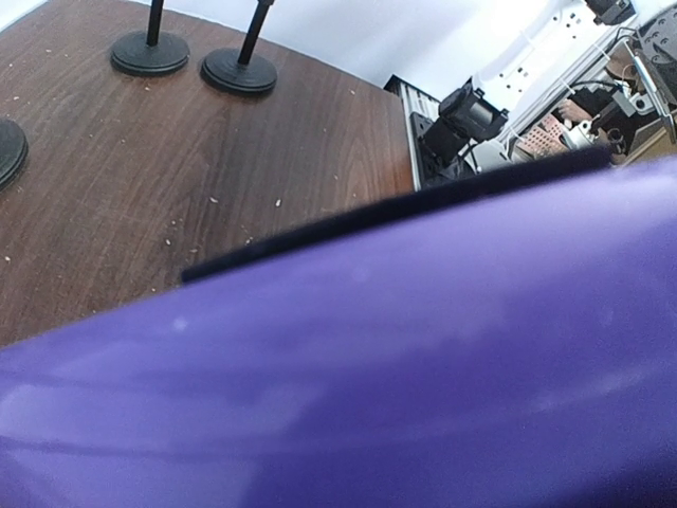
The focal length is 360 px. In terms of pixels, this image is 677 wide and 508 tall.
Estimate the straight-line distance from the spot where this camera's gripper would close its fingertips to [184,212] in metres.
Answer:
0.284

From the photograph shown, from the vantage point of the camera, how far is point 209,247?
0.306 meters

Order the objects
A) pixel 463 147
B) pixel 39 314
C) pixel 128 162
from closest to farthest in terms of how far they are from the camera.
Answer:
pixel 39 314
pixel 128 162
pixel 463 147

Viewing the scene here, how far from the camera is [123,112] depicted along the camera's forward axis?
32.6cm

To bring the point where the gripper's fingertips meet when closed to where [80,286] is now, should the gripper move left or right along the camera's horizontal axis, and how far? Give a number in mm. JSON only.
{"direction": "left", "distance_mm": 215}

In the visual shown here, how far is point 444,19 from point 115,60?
1.830 feet

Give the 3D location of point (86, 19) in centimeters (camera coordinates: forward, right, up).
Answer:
(36.9, -42.0, 39.3)

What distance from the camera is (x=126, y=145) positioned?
1.018 feet

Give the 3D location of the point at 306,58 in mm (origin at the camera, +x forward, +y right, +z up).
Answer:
(554, -74, 364)

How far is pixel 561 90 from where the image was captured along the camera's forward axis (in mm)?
609

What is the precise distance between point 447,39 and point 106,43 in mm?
595

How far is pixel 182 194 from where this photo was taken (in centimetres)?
31.6

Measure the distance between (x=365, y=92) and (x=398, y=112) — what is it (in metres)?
0.068

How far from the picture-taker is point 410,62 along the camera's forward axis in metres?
0.629

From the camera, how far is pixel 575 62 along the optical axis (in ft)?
1.784

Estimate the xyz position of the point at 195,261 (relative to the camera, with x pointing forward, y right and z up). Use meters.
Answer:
(0.291, -0.133, 0.003)

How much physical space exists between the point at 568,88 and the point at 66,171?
0.868 meters

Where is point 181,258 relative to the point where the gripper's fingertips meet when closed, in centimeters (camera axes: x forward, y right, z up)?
(19.3, -14.5, 5.9)

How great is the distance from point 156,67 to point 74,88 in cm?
11.0

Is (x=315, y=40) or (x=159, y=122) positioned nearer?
(x=159, y=122)

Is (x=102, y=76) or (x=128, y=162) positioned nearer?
(x=128, y=162)

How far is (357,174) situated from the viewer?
45.0cm

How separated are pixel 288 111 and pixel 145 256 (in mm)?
286

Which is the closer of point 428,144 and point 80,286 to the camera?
point 80,286

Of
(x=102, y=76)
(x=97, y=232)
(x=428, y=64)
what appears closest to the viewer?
(x=97, y=232)

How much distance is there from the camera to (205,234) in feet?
1.013
